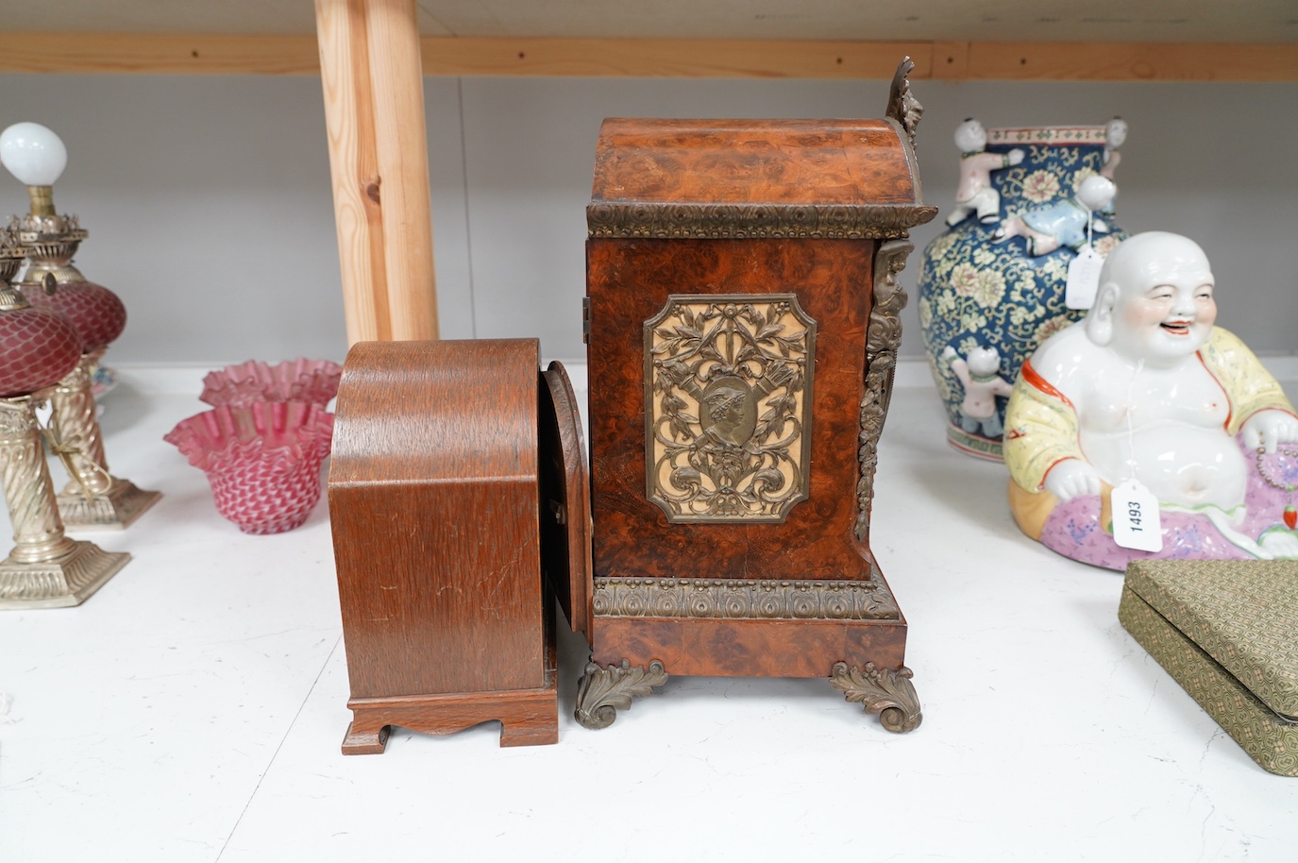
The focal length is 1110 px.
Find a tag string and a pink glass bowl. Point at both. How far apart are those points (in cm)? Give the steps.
Tag string: pixel (1132, 425), depth ≈ 86.9 cm
Pink glass bowl: pixel (260, 460), depth ≈ 88.1 cm
Offset in the image plane ≈ 68.7 cm
Depth offset = 88.1 − 86.9 = 1.2 cm
Total distance = √(offset in the image plane² + depth offset²) = √(68.7² + 1.2²) = 68.7 cm
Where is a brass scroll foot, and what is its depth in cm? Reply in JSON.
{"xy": [880, 695], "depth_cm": 67.7}
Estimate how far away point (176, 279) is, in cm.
124.4
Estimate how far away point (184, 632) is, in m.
0.771
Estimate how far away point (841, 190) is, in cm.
62.6
